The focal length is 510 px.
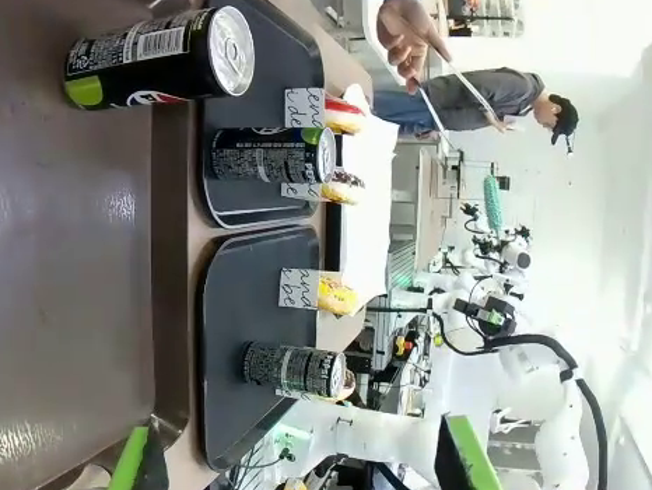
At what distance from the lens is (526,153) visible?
398.9cm

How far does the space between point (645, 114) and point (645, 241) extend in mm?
870

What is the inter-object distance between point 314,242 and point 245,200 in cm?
23.2

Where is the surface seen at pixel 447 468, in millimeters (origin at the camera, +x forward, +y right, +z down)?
(106, 28, 50)

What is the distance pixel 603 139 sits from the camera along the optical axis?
12.051ft

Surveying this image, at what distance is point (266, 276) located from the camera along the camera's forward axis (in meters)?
0.63

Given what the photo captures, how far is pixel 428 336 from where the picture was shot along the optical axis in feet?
8.83

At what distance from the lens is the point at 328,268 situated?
852 mm

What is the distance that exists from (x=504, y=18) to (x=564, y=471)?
374.2 centimetres

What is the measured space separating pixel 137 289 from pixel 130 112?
13.9 cm

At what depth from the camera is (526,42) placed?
3.67 metres

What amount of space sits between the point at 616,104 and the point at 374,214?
135.91 inches

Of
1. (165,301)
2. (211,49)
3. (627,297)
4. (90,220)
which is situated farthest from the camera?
(627,297)

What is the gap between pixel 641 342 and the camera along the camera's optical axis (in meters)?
3.04

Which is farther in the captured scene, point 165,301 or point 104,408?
point 165,301

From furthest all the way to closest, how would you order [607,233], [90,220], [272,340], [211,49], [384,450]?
[607,233], [384,450], [272,340], [90,220], [211,49]

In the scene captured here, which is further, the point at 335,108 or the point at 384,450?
the point at 384,450

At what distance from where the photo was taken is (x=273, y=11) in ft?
1.90

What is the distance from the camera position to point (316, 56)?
722 mm

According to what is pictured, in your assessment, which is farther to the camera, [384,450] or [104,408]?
[384,450]

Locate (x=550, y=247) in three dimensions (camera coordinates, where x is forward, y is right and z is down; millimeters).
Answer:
(3989, 1888, 2)

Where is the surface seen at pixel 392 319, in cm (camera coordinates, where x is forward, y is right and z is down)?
(249.9, 33.4, 37.0)

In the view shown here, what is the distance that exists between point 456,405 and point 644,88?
2.47 meters
